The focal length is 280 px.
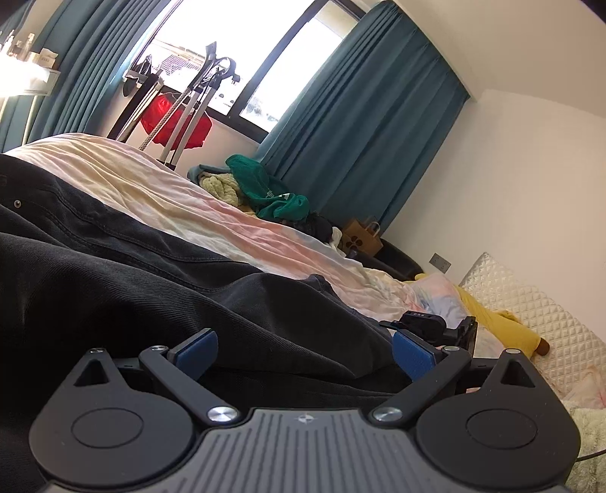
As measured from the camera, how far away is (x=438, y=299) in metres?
1.276

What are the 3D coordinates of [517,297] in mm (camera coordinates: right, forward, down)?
(1209, 1287, 180)

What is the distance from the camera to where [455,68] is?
1794 millimetres

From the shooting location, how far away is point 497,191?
5.516 feet

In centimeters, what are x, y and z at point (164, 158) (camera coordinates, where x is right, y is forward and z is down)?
(-69.5, 118.2, -51.9)

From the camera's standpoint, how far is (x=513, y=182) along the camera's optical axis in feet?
5.181

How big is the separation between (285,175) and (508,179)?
1.649 meters

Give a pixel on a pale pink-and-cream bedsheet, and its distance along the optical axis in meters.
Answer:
(234, 224), 0.615 meters

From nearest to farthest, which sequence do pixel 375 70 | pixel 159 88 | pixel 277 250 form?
pixel 277 250 → pixel 159 88 → pixel 375 70

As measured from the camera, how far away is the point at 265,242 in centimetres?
66.2

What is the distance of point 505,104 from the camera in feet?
5.661

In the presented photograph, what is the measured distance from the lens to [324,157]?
192.4 centimetres

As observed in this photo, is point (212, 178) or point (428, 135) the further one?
point (428, 135)

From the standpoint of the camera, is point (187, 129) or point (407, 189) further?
point (407, 189)

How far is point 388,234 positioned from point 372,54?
1548mm

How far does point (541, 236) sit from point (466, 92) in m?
1.678

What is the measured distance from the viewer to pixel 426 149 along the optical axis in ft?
7.341

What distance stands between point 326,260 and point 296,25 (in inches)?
74.81
